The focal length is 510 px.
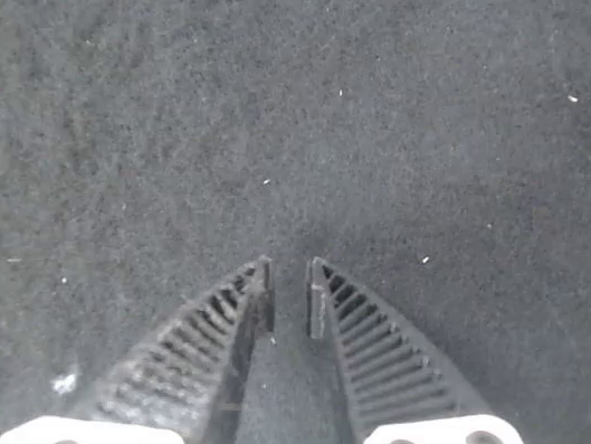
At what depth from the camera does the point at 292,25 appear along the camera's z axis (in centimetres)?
15.1

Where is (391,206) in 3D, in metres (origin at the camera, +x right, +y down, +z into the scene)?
(0.028, -0.005, 0.148)

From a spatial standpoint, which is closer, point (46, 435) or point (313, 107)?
point (46, 435)

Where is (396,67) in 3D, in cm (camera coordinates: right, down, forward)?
(3.0, -4.5, 14.7)

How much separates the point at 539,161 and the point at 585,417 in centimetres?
7.3

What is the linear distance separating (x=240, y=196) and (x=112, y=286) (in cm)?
4.8

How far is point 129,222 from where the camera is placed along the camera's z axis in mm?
156

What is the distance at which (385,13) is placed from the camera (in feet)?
0.485

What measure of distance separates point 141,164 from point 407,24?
90 mm

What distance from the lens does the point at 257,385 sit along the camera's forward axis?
0.148 metres

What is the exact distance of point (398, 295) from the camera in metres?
0.147

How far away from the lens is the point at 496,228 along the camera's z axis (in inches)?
5.68

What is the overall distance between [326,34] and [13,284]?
0.400ft

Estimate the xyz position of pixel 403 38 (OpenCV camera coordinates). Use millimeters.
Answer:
(32, -54, 147)

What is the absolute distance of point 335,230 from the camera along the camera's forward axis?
0.149 m

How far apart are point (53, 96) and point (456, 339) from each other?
0.141m

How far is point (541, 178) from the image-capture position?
143 mm

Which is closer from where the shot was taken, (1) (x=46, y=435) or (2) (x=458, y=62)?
(1) (x=46, y=435)

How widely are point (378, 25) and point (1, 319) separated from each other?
144 millimetres

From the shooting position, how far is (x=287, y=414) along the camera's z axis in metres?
0.149

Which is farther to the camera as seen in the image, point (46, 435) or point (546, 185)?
point (546, 185)
